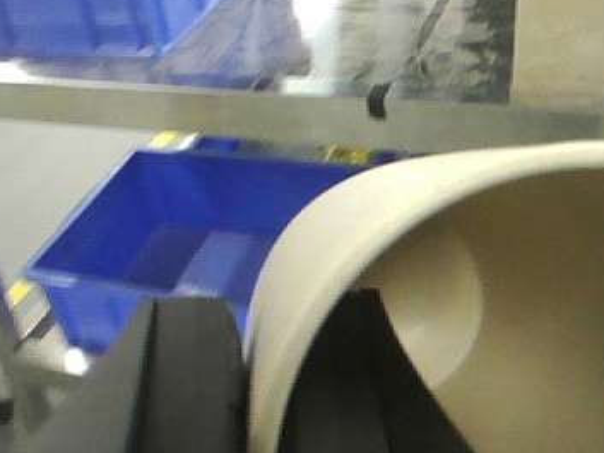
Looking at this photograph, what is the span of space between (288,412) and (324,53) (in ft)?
2.834

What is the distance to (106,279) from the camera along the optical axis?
1.405 meters

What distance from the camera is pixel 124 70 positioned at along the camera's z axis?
956 mm

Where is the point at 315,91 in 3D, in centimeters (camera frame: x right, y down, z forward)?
(1.5, -13.5, 83.3)

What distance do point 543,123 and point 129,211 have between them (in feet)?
2.858

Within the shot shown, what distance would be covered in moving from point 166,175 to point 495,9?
2.283 feet

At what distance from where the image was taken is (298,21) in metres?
1.018

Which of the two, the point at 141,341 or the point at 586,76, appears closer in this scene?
the point at 141,341

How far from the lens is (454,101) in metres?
0.773

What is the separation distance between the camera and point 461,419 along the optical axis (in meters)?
0.180

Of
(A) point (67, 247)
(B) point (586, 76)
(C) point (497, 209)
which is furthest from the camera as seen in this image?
(A) point (67, 247)

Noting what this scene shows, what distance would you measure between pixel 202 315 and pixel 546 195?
67 mm

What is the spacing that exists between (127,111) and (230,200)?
0.540 metres

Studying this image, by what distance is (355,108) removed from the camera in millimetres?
812

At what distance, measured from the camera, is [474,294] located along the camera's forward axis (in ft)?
0.613

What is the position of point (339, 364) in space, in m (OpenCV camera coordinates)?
(0.004, 0.016, 0.100)

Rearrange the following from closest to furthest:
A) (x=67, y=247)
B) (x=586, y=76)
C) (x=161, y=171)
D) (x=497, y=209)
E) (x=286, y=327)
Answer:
(x=286, y=327) < (x=497, y=209) < (x=586, y=76) < (x=67, y=247) < (x=161, y=171)

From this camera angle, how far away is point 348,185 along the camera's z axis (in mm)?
139

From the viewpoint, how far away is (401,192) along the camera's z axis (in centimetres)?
10.0

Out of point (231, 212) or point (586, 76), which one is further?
point (231, 212)

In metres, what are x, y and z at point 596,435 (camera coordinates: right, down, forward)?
(0.050, 0.035, 0.152)

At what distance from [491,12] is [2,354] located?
896mm

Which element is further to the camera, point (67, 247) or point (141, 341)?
point (67, 247)
